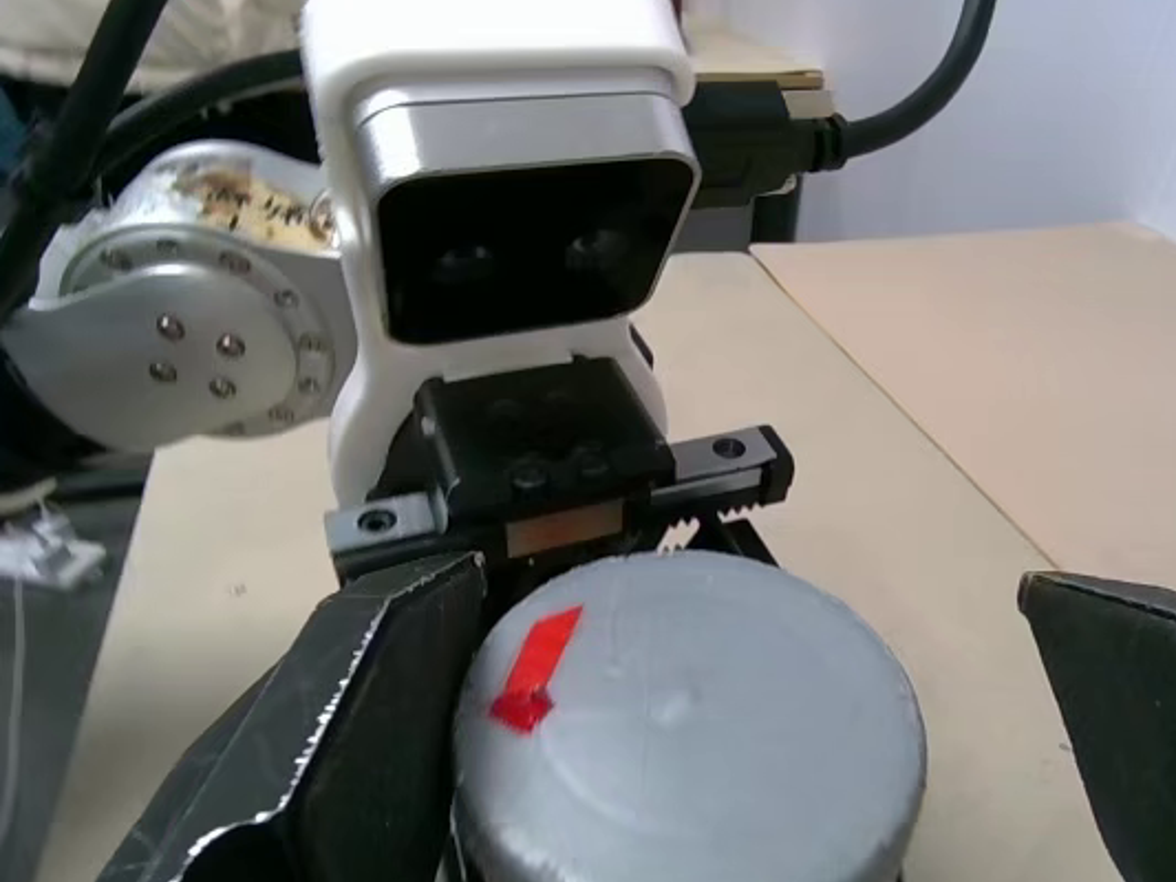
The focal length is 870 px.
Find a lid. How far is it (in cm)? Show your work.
Pixel: (689, 737)
Edge pixels: (459, 704), (914, 822)
Span in pixels = √((914 - 459)² + (822 - 704)²) = 470 px
Physical span ≈ 4.5 cm
Depth = focal length · physical span / span in pixels = 870 · 4.5 / 470 = 8.3 cm
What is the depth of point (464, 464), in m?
0.13
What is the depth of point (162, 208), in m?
0.17
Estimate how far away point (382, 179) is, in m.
0.09
